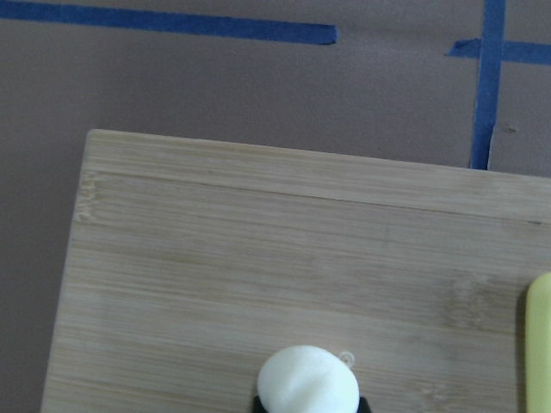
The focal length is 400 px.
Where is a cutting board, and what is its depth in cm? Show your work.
Pixel: (219, 254)
Endpoints: (65, 270), (523, 314)
Apparent size = √((523 - 65)² + (314 - 270)²) = 460 px
Actual size ≈ 19.2 cm
Distance = focal length × actual size / apparent size = 400 × 19.2 / 460 = 16.7 cm
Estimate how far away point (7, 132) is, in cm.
19.6
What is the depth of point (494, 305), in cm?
16.0
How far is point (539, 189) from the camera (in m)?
0.16
